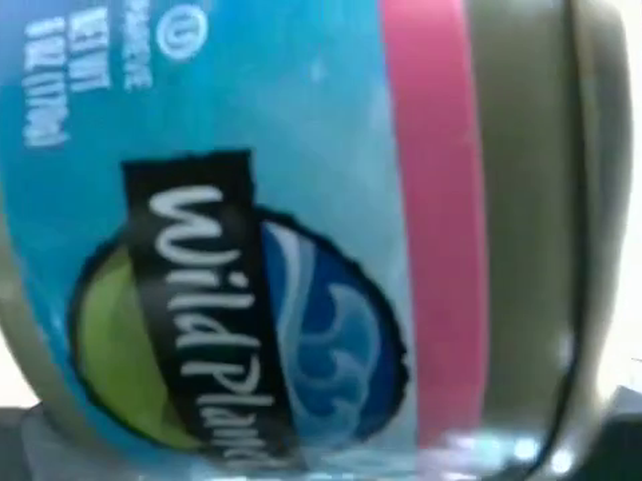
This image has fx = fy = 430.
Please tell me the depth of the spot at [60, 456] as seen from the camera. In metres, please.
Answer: 0.036 metres
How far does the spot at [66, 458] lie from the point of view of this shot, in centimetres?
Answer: 3.6 centimetres
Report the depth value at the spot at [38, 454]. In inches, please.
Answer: 1.4 inches
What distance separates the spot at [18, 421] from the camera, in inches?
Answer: 1.4 inches
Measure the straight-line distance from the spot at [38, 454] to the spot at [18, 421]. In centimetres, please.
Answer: 0.3 centimetres
